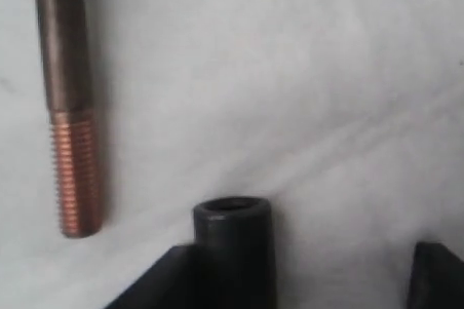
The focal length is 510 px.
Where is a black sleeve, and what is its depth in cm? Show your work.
Pixel: (236, 299)
Edges: (199, 284), (276, 280)
Apparent size = sqrt((276 - 199)**2 + (284 - 280)**2) = 77 px
True size ~ 1.7 cm
Distance = focal length * true size / apparent size = 510 * 1.7 / 77 = 11.3 cm
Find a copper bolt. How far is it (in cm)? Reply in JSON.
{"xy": [69, 81], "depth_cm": 11.3}
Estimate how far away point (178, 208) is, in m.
0.12
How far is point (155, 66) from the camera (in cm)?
12.1
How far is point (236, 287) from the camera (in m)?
0.11
